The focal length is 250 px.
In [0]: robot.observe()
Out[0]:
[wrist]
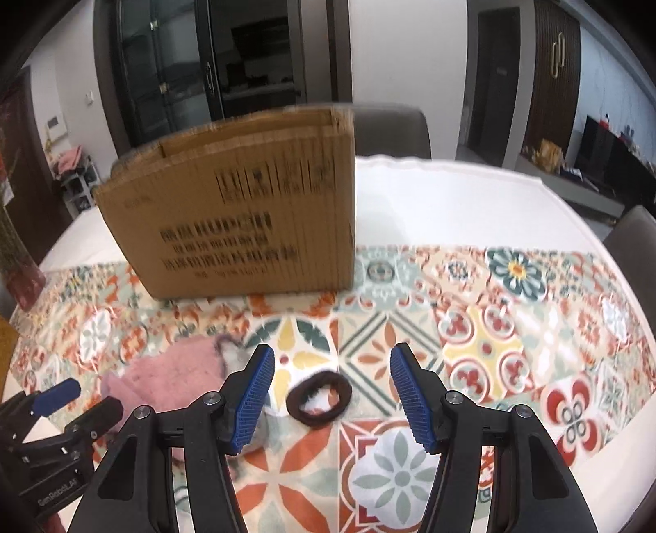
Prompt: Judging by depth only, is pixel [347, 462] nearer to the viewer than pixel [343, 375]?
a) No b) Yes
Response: b)

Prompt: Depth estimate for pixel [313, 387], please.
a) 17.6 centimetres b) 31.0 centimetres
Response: a)

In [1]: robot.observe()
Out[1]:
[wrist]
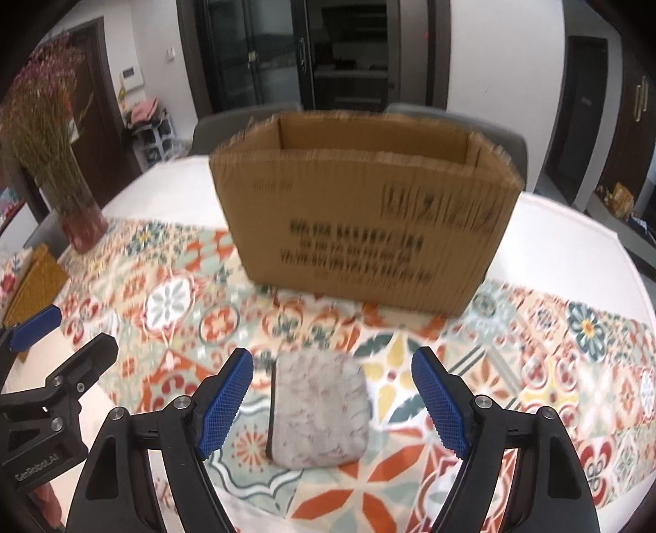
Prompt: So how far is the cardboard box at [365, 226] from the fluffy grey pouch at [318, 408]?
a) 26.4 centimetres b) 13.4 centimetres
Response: b)

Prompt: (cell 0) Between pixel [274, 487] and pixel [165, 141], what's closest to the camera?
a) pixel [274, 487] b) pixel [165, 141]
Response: a)

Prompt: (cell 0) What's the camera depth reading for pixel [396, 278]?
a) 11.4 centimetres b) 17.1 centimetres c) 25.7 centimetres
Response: c)

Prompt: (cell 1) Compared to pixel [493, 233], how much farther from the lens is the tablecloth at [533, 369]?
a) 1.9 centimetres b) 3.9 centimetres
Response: b)

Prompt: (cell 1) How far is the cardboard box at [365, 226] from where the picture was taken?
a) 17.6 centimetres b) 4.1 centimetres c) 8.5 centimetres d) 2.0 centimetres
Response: a)

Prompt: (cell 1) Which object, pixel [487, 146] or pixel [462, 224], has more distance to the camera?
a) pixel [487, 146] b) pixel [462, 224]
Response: a)

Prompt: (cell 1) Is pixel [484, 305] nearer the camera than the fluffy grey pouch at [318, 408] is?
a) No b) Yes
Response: a)

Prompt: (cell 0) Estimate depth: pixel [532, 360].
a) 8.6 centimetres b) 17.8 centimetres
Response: b)

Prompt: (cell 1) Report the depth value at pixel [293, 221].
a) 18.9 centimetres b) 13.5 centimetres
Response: a)

